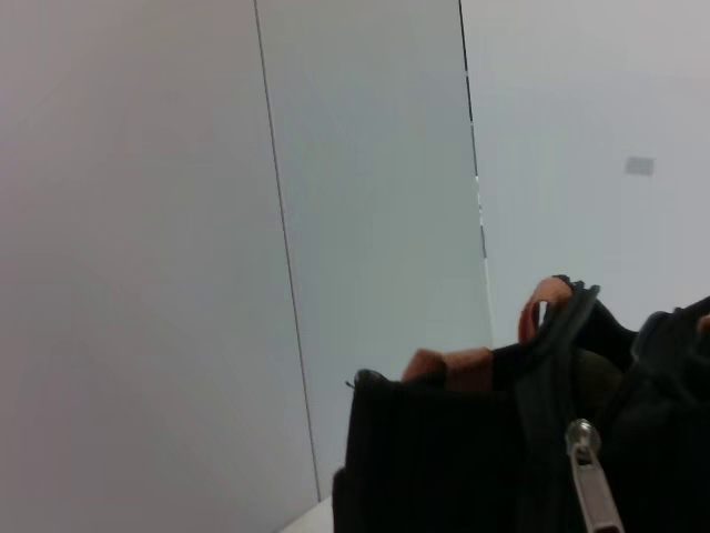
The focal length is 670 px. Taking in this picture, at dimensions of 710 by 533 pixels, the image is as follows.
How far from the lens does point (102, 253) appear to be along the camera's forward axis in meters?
0.424

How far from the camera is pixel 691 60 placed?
71.4 cm

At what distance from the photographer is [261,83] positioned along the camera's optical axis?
542 millimetres

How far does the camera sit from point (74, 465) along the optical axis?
1.332 feet

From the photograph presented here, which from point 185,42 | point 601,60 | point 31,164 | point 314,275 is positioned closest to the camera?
point 31,164

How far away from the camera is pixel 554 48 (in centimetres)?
77.9

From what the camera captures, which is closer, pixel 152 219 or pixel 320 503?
pixel 152 219

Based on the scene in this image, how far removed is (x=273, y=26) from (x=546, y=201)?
41.3 centimetres

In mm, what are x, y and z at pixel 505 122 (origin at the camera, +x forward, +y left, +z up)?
(822, -191, 178)

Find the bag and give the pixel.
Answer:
(444, 468)

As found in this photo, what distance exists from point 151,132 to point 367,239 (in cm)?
25.7

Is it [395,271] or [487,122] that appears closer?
[395,271]

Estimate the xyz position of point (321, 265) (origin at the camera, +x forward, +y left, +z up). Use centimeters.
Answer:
(59.7, 2.3, 0.3)

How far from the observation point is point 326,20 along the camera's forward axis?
0.611 metres

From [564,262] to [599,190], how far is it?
94mm

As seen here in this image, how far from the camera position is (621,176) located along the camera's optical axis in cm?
76.9

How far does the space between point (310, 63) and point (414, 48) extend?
0.611ft

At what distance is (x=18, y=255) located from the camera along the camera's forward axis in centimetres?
38.1
